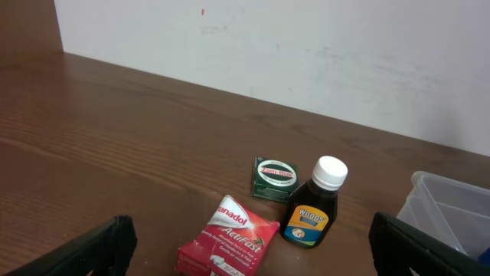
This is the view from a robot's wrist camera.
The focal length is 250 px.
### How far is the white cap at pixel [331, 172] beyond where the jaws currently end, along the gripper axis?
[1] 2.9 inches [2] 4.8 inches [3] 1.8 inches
2

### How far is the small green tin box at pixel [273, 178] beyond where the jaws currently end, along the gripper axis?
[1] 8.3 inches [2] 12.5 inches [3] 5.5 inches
1

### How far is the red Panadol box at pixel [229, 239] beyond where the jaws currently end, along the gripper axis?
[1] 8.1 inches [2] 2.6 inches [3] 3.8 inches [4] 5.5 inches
3

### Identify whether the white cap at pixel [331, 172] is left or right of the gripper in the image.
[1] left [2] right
2

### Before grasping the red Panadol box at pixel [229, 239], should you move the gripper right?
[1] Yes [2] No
2

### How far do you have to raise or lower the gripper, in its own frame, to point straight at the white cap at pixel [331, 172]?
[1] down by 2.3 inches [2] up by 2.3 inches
1

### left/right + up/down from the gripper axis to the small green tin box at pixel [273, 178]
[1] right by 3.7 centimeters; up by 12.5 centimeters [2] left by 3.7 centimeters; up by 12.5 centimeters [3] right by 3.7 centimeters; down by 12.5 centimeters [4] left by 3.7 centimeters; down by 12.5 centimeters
3

